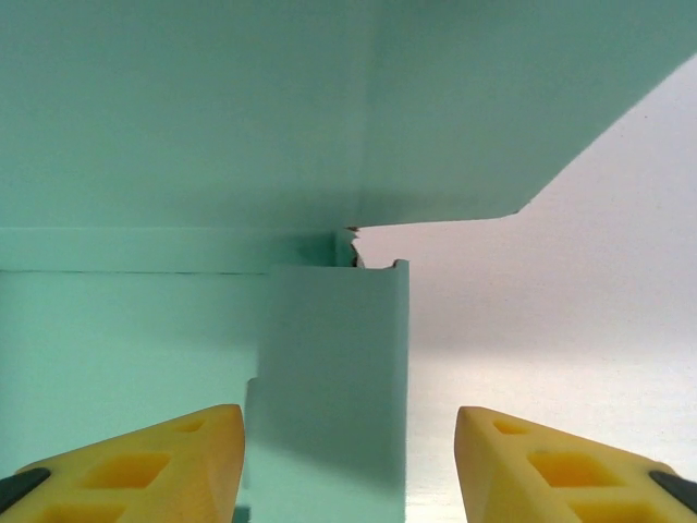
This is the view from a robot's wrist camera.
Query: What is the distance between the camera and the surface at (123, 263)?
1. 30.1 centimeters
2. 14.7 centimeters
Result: 2
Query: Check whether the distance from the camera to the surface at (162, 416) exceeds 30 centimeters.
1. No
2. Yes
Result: 1
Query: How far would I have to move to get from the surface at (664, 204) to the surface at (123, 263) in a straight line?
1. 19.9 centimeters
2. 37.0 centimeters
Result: 1
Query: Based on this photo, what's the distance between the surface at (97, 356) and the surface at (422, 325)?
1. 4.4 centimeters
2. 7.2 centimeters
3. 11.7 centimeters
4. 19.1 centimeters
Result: 3
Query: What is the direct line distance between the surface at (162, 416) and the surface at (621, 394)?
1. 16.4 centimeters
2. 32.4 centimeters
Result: 1
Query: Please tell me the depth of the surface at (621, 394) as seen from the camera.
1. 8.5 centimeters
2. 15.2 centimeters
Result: 2
